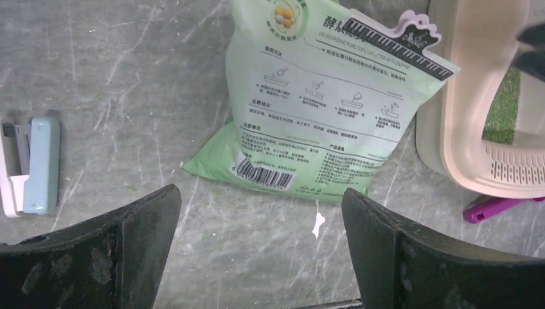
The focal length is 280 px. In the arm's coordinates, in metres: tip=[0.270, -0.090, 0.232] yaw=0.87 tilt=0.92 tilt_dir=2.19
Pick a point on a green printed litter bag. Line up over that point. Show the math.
Green printed litter bag: pixel (333, 76)
Spot straight below the gripper: (220, 169)
Gap right in the image ≈ 0.109 m
Gap up in the image ≈ 0.100 m
Image right, in the arm's axes = (cos(yaw), sin(yaw)) = (cos(0.87), sin(0.87)) = (0.645, 0.764)
Image up, in the arm's axes = (-sin(yaw), cos(yaw)) = (-0.764, 0.645)
Move = gap right * image right + gap up * image up = 0.109 * (0.645, 0.764) + 0.100 * (-0.764, 0.645) = (-0.006, 0.148) m
Target = tip + move = (0.270, -0.090) + (-0.006, 0.148) = (0.264, 0.058) m
Distance to move = sqrt((-0.006)^2 + 0.148^2) = 0.148 m
Lined up to begin with (within 0.02 m)? 0.148 >= 0.02, so no
